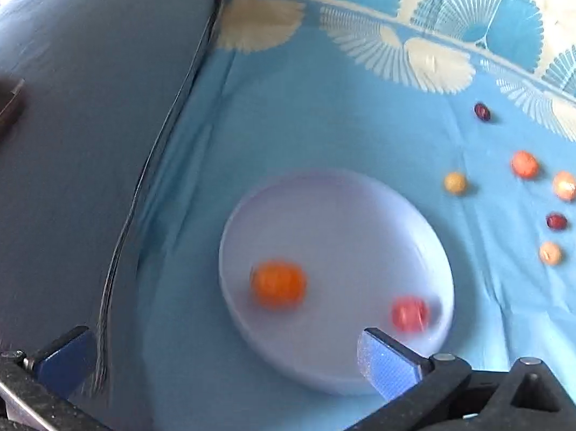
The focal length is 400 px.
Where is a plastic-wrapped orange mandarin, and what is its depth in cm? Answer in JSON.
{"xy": [278, 283], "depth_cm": 29.0}
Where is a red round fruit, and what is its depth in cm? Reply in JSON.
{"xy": [410, 312], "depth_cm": 28.5}
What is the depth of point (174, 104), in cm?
39.0
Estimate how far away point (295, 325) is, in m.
0.29
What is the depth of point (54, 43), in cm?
24.1
